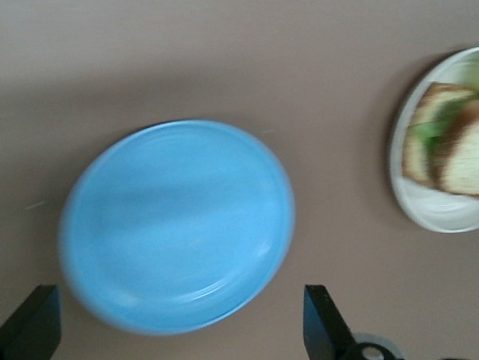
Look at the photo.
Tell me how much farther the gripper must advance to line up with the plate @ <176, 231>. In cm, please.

around 21.2cm

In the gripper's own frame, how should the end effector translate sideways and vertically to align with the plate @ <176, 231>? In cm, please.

left: 2.0cm, down: 4.3cm

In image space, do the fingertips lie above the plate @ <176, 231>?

no

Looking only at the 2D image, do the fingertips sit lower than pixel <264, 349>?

no

